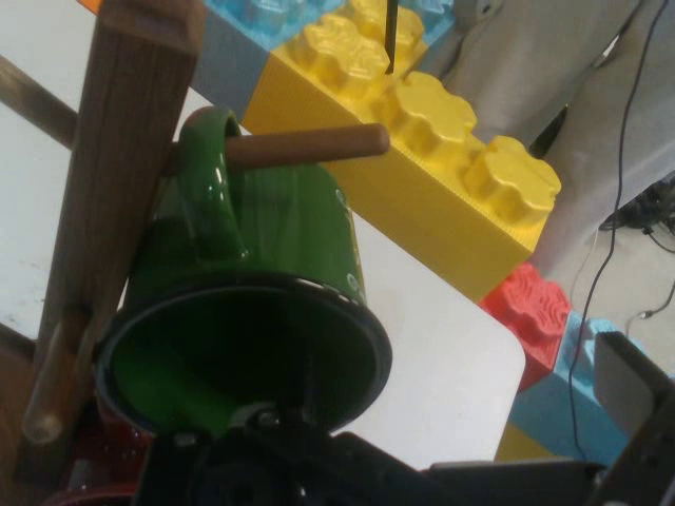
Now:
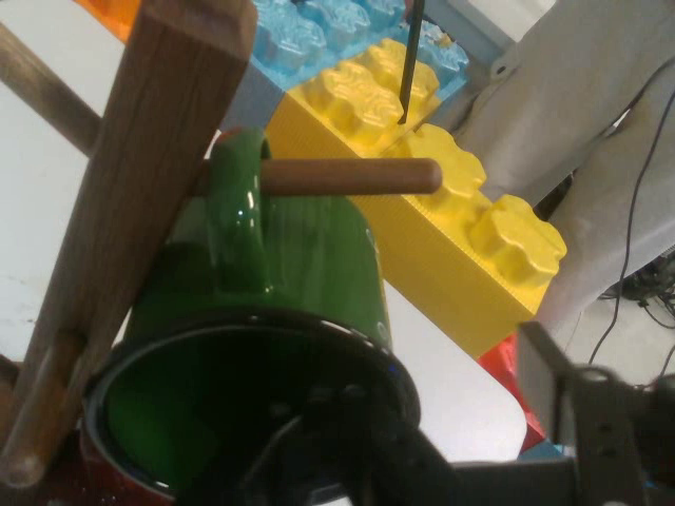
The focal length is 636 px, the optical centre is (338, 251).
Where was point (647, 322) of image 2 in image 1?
[652, 248]
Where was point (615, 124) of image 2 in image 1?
[605, 53]
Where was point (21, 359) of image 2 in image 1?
[36, 336]
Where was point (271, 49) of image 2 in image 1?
[251, 9]
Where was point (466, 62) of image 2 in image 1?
[451, 3]
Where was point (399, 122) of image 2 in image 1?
[386, 72]
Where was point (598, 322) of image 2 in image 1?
[603, 253]
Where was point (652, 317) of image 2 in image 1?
[657, 244]
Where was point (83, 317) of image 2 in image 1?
[85, 293]
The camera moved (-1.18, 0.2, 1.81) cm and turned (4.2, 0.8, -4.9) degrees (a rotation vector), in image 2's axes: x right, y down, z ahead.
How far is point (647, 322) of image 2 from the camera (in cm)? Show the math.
Same point in image 1: (652, 248)
Lens distortion: small
Without the rotation = (652, 248) rotated by (-4.2, -0.8, 4.9) degrees = (639, 321)
Parallax in x = 639 - 647 = -8 px, too small to triangulate
Estimated depth ≈ 187.7 cm
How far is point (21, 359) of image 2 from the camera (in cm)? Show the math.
Same point in image 1: (36, 336)
Lens distortion: small
Without the rotation = (36, 336) rotated by (-4.2, -0.8, 4.9) degrees = (13, 358)
Parallax in x = 13 - 21 = -8 px, too small to triangulate
Estimated depth ≈ 37.3 cm
